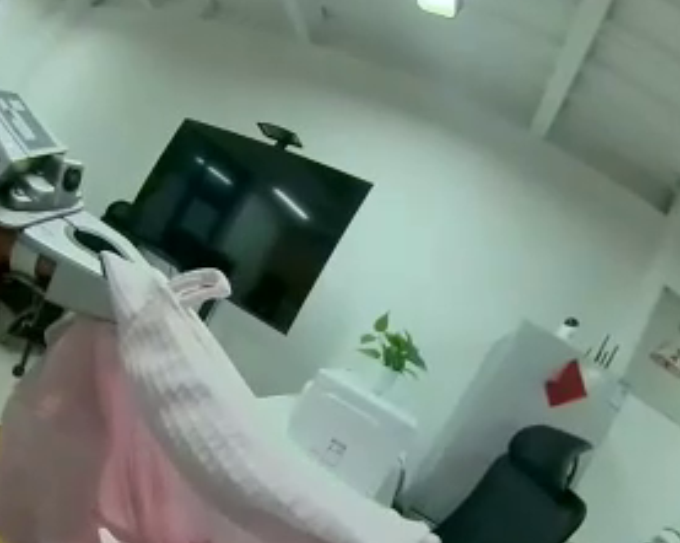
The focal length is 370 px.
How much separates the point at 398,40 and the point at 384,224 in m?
1.245

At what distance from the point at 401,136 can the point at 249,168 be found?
90.7 cm

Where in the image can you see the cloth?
[244, 455]

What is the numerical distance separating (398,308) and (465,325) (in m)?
0.349

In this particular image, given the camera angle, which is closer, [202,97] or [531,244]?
[531,244]

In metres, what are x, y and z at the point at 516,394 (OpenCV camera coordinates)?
(0.651, 0.438, 1.215)

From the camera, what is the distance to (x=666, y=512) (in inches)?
44.60

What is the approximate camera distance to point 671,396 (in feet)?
4.207

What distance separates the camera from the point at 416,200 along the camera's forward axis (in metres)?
2.052

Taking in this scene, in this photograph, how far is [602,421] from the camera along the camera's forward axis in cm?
106.3

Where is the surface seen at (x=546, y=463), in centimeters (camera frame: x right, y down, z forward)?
(56.4, 51.2, 82.6)

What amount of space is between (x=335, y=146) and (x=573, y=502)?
2.158 metres

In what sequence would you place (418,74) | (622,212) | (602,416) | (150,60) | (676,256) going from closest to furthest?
(602,416)
(676,256)
(622,212)
(418,74)
(150,60)

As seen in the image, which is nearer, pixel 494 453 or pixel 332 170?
pixel 494 453

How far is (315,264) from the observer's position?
5.258 feet

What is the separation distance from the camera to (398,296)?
189.8 cm

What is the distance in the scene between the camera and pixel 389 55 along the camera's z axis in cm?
244.8

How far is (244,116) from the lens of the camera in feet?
8.307
